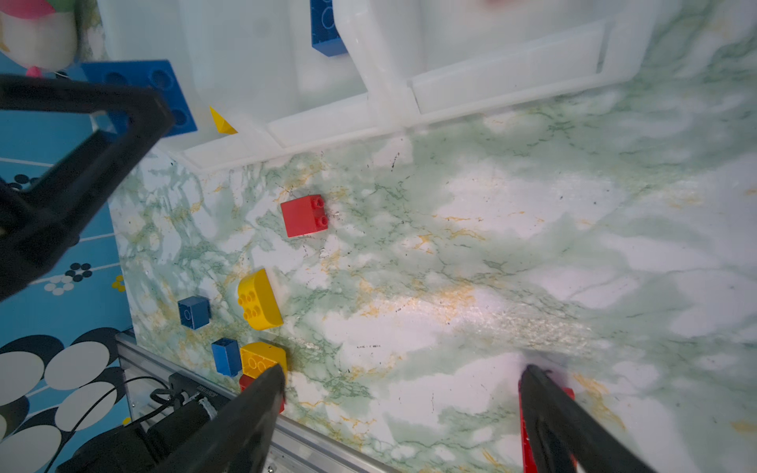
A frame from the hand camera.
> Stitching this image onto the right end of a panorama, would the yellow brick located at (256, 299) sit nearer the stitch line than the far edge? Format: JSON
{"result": "yes"}
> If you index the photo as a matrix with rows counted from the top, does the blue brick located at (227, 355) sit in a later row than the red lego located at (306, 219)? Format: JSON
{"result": "yes"}
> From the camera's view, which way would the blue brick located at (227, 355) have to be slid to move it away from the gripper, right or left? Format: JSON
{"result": "left"}
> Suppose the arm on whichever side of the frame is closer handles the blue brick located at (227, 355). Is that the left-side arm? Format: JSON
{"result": "yes"}
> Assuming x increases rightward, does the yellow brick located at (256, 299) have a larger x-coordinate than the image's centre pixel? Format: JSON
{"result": "no"}
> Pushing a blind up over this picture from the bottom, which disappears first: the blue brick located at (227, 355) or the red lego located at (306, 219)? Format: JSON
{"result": "the blue brick"}
